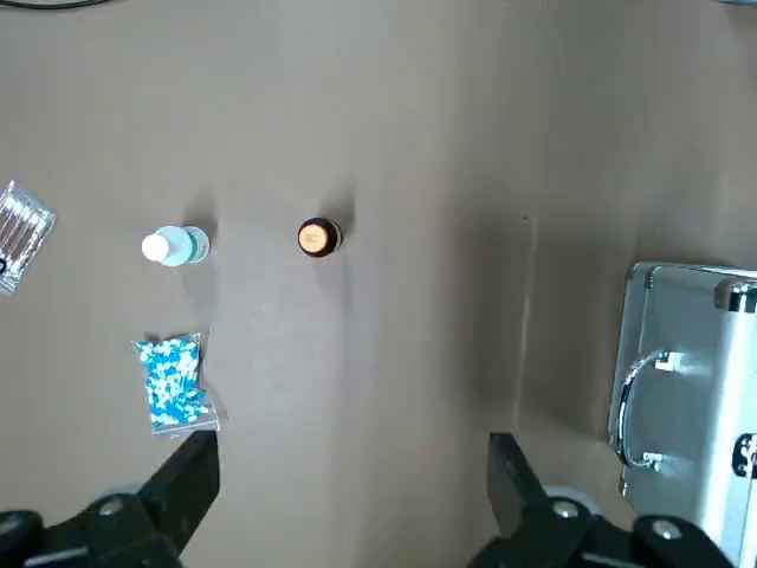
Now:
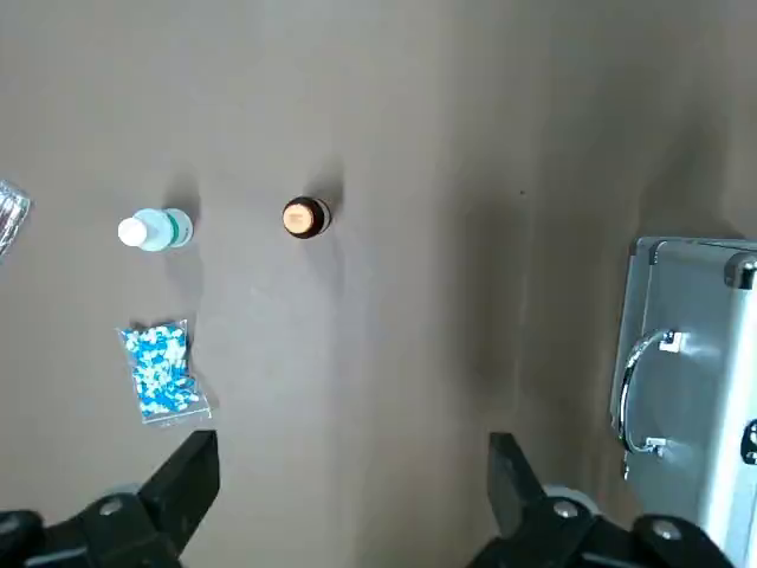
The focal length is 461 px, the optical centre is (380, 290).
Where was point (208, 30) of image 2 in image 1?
[231, 59]
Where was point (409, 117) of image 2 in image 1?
[419, 144]
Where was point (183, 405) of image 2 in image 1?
[193, 417]
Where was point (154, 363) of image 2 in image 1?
[166, 375]
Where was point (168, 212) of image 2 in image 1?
[188, 229]
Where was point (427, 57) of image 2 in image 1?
[437, 89]
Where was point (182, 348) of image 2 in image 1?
[195, 361]
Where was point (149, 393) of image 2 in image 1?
[160, 404]
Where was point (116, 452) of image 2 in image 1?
[125, 462]
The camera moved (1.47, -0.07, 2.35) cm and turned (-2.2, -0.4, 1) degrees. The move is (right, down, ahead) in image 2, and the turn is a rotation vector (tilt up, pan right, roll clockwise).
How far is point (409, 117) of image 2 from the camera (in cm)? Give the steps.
Match in image 1: (419, 144)
Lens distortion: small
With the camera's turn undone = (419, 144) rotated by (2.2, 0.4, -1) degrees = (420, 123)
Shift in x = 420 - 409 = 11 px
Pixels from centre = 420 - 380 = 40 px
Depth = (focal length * move right - pixels from centre * move ahead) / shift = (461 * 1.47 - 40 * 2.35) / 11 = (677.67 - 94) / 11 = 583.67 / 11 = 53.1 cm
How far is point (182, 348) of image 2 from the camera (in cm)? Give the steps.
Match in image 1: (195, 361)
Lens distortion: small
With the camera's turn undone = (195, 361) rotated by (2.2, 0.4, -1) degrees = (201, 346)
Shift in x = 201 - 182 = 19 px
Pixels from centre = 201 - 380 = -179 px
Depth = (focal length * move right - pixels from centre * move ahead) / shift = (461 * 1.47 - (-179) * 2.35) / 19 = (677.67 - (-420.65)) / 19 = 1098.32 / 19 = 57.8 cm
